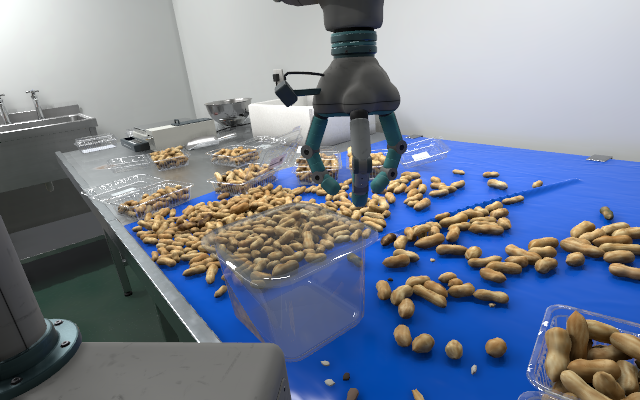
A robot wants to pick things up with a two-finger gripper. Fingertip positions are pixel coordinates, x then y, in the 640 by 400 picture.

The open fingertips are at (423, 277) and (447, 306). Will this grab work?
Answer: No

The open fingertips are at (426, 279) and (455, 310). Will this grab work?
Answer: Yes

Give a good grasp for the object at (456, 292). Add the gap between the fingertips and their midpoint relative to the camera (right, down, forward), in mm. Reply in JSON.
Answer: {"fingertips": [[398, 279], [420, 307]], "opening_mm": 68, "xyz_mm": [116, 121, 505]}

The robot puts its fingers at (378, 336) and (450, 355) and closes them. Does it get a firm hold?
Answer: No

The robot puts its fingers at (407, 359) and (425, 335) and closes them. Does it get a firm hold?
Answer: Yes

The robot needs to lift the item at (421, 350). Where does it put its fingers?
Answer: [[392, 327], [431, 364]]

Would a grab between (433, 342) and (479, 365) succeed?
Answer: No

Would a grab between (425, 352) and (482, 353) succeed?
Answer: No

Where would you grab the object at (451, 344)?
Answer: [[442, 364], [465, 346]]

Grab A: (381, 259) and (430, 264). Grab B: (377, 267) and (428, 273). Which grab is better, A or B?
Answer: A

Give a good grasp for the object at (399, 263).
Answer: [[386, 254], [415, 269]]

